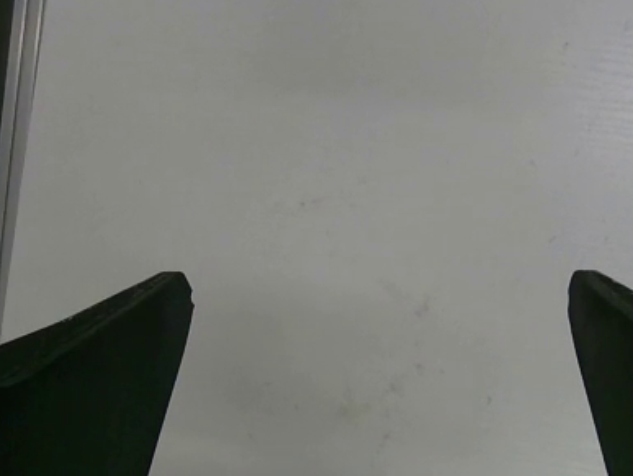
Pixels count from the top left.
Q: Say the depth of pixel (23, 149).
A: Around 45.5 cm.
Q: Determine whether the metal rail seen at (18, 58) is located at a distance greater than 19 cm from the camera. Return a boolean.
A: True
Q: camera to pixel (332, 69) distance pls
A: Around 38.5 cm.
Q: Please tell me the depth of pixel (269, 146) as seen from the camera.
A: Around 40.0 cm.
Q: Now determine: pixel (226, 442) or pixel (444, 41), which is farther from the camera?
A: Pixel (226, 442).
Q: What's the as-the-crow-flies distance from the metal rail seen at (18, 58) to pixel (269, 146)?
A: Around 19.6 cm.
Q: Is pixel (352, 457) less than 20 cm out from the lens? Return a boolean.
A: False
